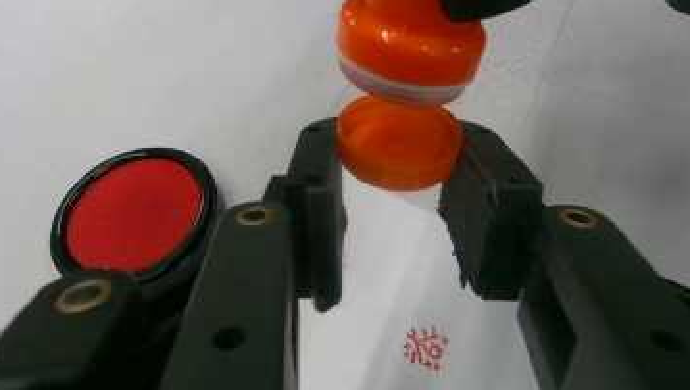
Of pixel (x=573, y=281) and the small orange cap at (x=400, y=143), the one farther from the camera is the small orange cap at (x=400, y=143).
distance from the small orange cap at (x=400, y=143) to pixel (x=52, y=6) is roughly three hundred nine millimetres
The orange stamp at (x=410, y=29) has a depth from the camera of seventy millimetres.
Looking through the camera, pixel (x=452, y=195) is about ninety-eight millimetres away.
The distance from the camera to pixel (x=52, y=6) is two hundred eighty-five millimetres.
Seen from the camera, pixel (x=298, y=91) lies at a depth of two hundred twenty-seven millimetres.
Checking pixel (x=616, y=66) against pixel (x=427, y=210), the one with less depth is pixel (x=427, y=210).
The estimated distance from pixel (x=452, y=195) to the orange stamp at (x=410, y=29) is forty-two millimetres.
